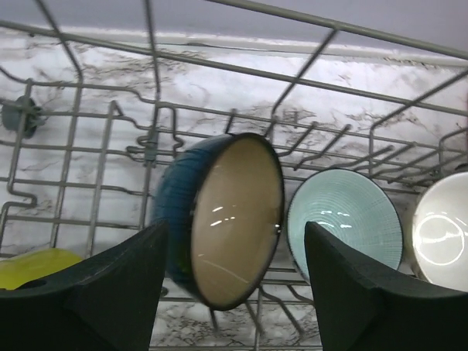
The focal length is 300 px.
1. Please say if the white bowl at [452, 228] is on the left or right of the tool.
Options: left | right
right
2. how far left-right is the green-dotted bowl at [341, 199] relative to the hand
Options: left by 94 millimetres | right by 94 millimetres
right by 94 millimetres
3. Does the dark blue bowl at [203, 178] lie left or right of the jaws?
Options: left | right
left
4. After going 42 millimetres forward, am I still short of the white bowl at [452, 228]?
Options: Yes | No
Yes
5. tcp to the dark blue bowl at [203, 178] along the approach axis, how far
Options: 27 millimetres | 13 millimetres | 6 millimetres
27 millimetres
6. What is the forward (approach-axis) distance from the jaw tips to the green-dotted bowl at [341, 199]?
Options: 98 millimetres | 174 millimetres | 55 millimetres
98 millimetres
